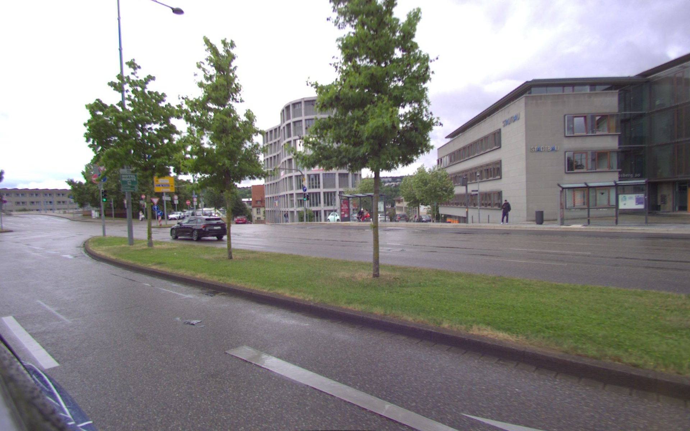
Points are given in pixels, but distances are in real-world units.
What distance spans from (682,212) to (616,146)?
31.2ft

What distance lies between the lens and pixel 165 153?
619 inches

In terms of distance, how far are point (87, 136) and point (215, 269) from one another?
9.31m

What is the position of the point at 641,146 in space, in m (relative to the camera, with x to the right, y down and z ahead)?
(29.75, -6.55, 35.38)

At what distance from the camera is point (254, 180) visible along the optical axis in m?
11.7

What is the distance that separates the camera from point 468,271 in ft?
32.2

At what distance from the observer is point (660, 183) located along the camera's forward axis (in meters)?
35.4

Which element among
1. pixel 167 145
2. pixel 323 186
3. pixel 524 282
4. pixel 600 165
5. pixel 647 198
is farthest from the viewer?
pixel 323 186

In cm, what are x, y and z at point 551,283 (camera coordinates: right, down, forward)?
(430, 136, 726)

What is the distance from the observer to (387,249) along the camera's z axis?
16.0 m

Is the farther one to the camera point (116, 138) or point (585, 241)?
point (585, 241)

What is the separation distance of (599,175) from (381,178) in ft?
110

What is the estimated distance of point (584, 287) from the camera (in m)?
6.70

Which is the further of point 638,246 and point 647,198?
point 647,198

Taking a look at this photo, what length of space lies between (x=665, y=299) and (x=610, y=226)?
20.5 m

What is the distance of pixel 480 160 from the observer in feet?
144

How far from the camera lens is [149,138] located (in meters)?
15.1

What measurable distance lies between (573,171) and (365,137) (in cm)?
3223

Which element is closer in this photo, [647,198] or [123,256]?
[123,256]

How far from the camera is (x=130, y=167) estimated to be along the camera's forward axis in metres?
15.5

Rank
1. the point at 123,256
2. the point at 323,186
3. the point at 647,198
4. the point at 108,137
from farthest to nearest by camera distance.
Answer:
the point at 323,186 > the point at 647,198 > the point at 108,137 > the point at 123,256

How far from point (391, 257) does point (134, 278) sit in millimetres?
8128

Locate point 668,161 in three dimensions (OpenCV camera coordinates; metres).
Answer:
(30.36, -4.75, 33.12)
